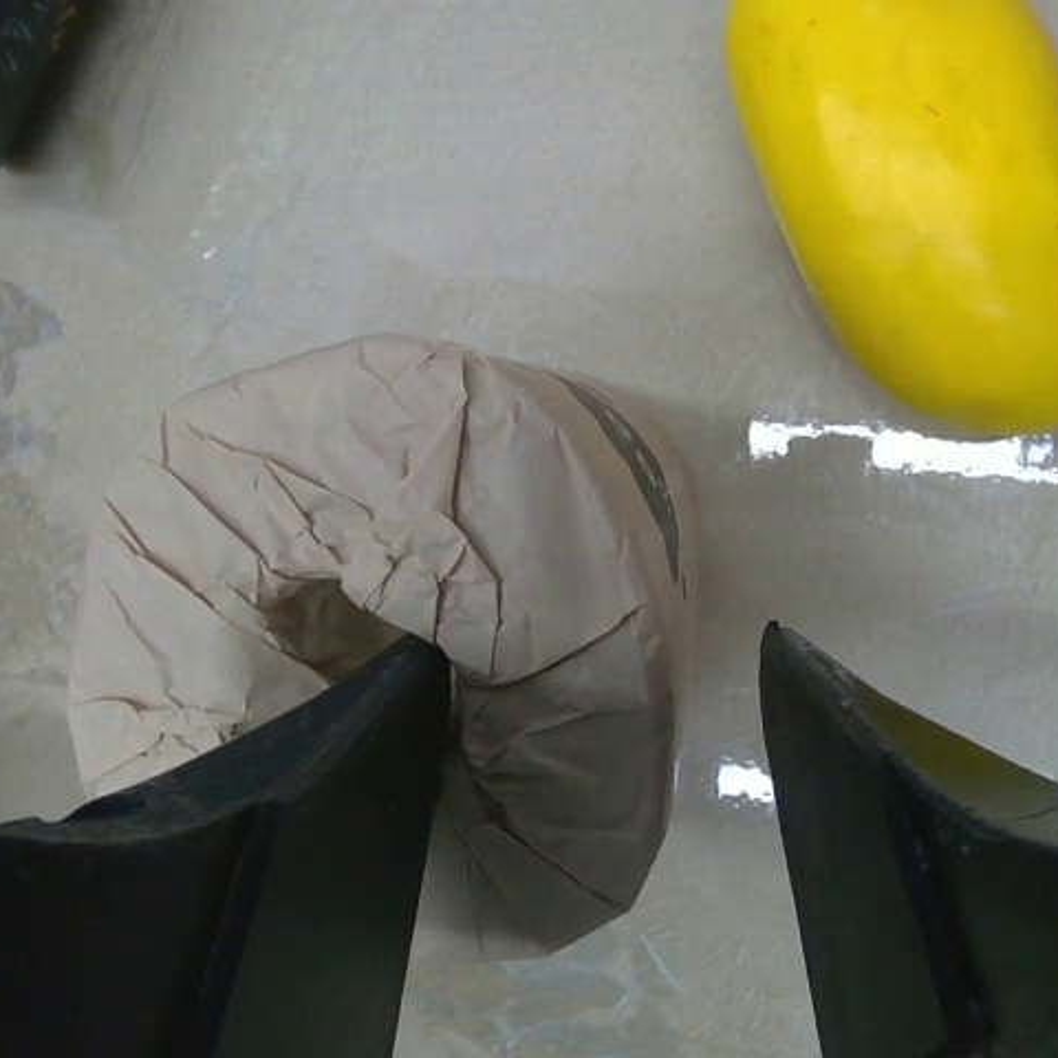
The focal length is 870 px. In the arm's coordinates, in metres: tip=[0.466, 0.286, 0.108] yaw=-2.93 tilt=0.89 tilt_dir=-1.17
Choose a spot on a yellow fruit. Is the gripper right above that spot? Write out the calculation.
Yellow fruit: pixel (924, 197)
Spot straight below the gripper: (604, 646)
Offset right in the picture: about 0.057 m
Offset up in the picture: about 0.085 m
Picture right, in the arm's axes = (cos(yaw), sin(yaw)) = (cos(-2.93), sin(-2.93)) = (-0.978, -0.210)
Picture up, in the arm's axes = (-sin(yaw), cos(yaw)) = (0.210, -0.978)
Move = offset right * picture right + offset up * picture up = 0.057 * (-0.978, -0.210) + 0.085 * (0.210, -0.978) = (-0.038, -0.095) m
New position = tip + move = (0.466, 0.286) + (-0.038, -0.095) = (0.428, 0.191) m
Length of the move = sqrt((-0.038)^2 + (-0.095)^2) = 0.102 m
Lined up (within 0.02 m)? 0.102 >= 0.02, so no
